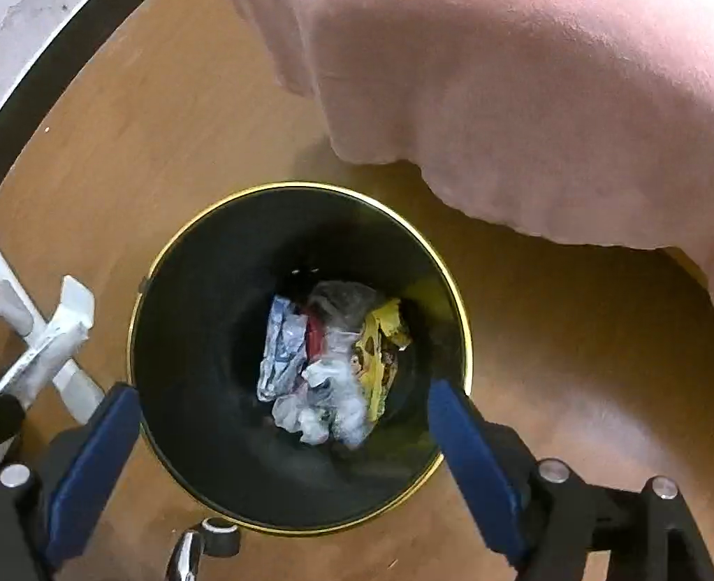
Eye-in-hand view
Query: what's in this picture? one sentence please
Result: a top-down view of a round black bin with a gold rim and some crumpled wrappers inside, standing on a brown surface near a hanging pink cloth, with blue-padded gripper fingers on either side.
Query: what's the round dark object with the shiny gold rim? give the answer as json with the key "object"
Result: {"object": "trash bin"}
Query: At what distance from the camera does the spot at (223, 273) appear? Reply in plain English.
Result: Roughly 364 mm from the viewpoint.
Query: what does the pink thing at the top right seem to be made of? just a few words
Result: soft fabric
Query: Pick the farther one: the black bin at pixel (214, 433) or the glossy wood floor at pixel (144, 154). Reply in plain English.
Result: I think the glossy wood floor.
